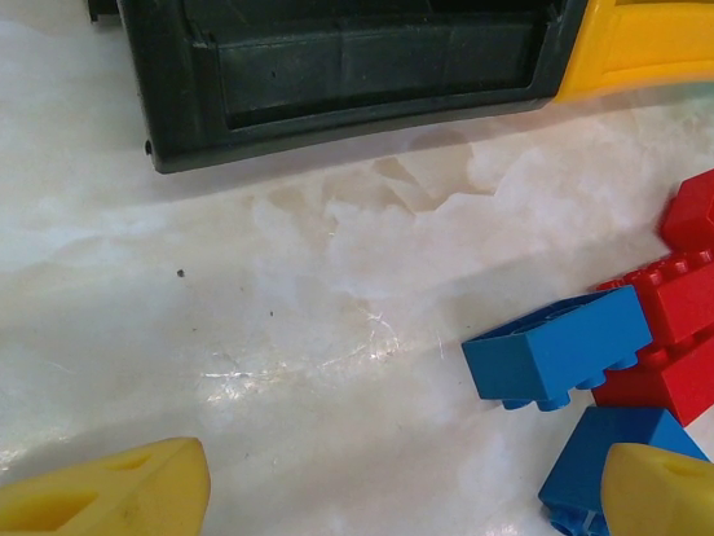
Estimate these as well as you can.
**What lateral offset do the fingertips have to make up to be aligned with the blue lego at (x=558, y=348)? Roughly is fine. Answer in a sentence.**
Measured left/right from the fingertips, the blue lego at (x=558, y=348) sits 4cm to the right.

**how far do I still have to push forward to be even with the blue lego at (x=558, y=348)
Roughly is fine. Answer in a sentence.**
Along the tool axis, the blue lego at (x=558, y=348) sits beyond the tool tip by 5cm.

